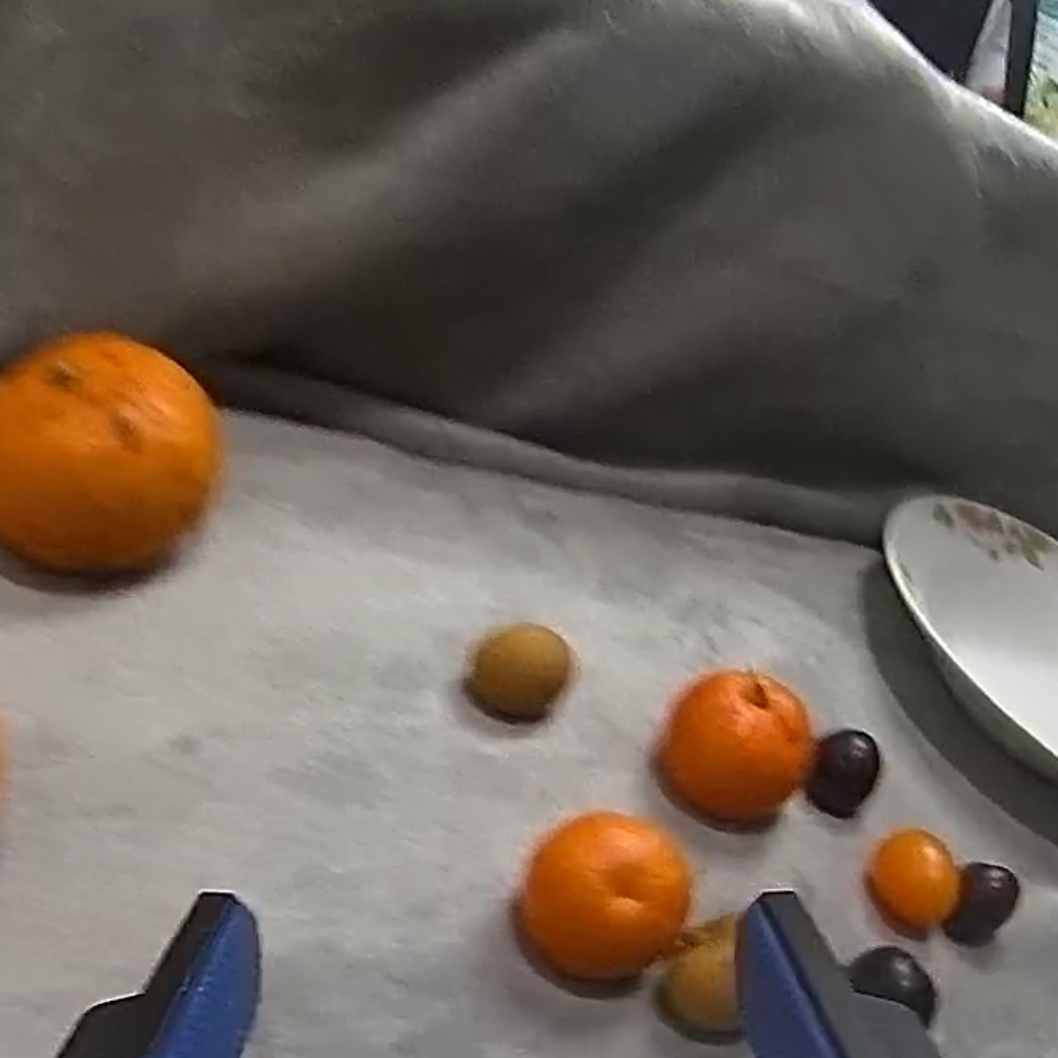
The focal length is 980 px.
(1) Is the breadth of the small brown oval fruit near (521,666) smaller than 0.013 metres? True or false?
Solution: false
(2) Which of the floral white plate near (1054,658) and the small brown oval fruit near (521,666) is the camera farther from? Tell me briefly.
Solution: The floral white plate sits farther back.
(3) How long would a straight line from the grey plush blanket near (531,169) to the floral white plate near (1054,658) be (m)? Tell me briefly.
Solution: It's about 0.292 metres.
